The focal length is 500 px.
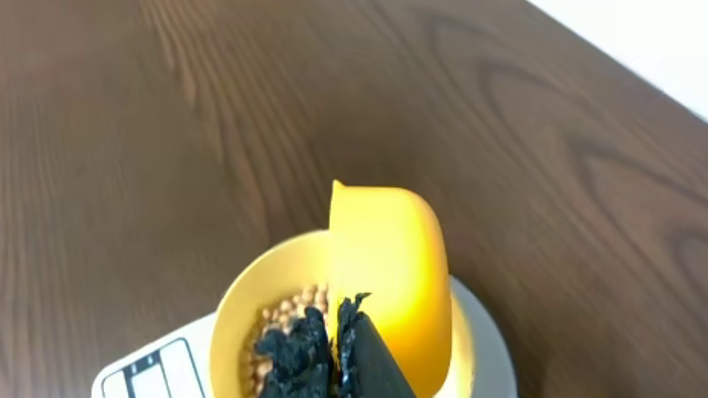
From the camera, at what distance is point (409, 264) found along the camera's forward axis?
12.2cm

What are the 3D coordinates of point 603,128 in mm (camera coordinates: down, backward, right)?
(-57, -409, 199)

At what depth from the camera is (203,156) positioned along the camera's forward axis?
0.400m

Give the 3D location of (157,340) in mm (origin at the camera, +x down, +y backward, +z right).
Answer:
(91, -312, -126)

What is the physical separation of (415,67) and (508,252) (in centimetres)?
19.8

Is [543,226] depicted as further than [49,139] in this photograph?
No

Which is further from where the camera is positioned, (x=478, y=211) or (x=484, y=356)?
(x=478, y=211)

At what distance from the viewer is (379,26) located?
0.494 m

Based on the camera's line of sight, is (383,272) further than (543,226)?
No

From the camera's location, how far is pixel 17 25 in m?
0.518

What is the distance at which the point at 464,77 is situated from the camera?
0.448 m

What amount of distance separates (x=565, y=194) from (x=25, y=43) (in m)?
0.545

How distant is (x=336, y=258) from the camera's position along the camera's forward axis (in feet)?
0.393

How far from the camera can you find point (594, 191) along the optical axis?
37.3 cm

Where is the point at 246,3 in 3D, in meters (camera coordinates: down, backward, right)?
(-0.213, -0.525, -0.118)

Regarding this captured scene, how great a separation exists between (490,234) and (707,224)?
0.147 m

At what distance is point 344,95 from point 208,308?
0.218m

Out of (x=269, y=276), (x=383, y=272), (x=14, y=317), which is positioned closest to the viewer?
(x=383, y=272)

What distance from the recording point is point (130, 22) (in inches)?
20.18

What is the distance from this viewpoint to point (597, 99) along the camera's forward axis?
42.7 centimetres

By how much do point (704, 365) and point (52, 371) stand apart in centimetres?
39.0

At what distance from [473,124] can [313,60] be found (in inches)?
6.40

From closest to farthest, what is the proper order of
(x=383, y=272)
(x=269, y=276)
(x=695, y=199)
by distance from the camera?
(x=383, y=272) → (x=269, y=276) → (x=695, y=199)
